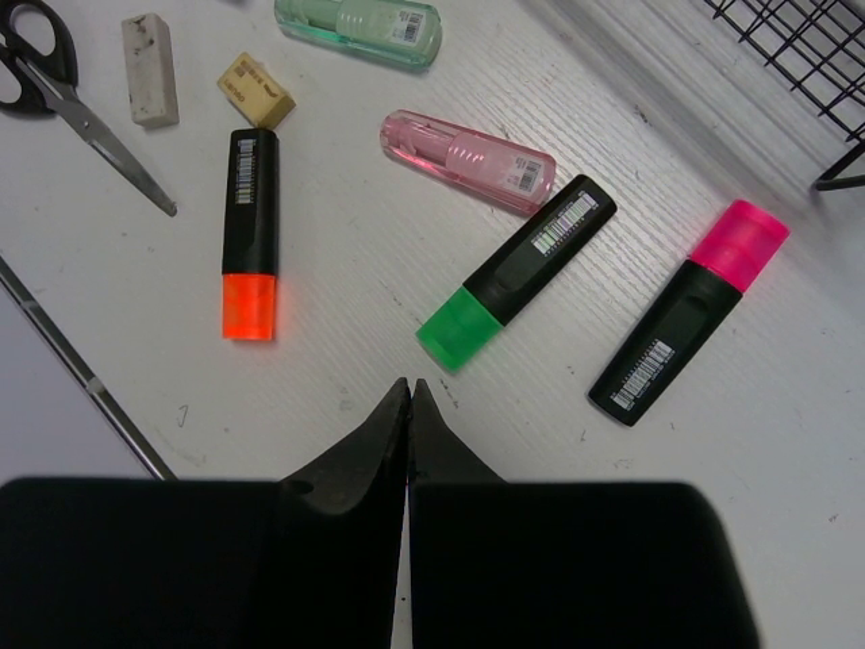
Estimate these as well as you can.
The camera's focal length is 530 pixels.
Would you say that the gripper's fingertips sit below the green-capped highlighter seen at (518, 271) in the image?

Yes

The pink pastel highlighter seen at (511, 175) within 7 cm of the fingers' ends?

No

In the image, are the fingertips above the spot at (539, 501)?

Yes

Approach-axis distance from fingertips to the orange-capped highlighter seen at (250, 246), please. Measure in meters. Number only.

0.114

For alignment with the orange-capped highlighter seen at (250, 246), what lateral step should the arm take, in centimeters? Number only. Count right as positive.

-8.4

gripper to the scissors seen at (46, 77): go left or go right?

left

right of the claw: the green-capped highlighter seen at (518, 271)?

Yes

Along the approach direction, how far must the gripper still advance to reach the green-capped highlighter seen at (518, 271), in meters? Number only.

0.087

